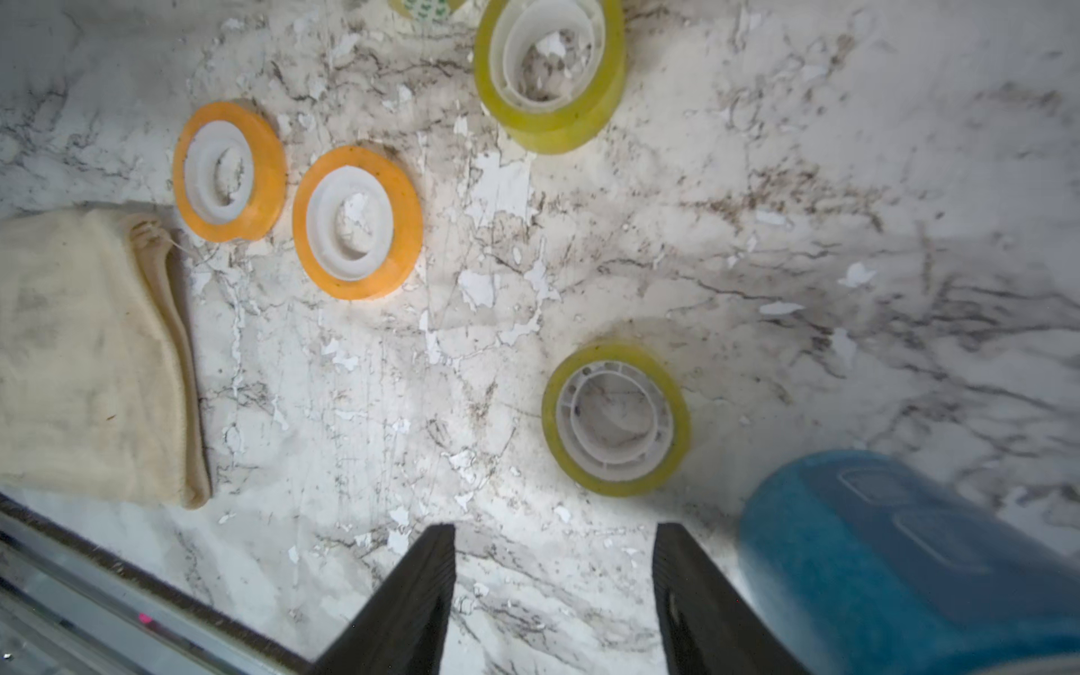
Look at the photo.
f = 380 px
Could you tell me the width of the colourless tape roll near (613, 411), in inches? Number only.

1.7

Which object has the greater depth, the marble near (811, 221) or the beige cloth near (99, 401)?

beige cloth

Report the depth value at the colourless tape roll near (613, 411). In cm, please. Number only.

13.3

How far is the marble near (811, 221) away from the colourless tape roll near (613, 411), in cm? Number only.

8.2

